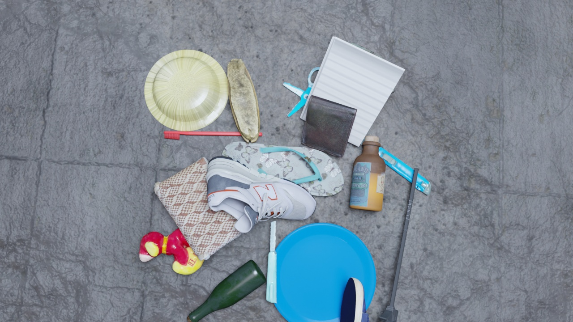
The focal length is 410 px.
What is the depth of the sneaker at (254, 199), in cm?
80.4
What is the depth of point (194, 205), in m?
0.81
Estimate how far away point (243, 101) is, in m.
0.86
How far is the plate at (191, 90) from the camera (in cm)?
89.0
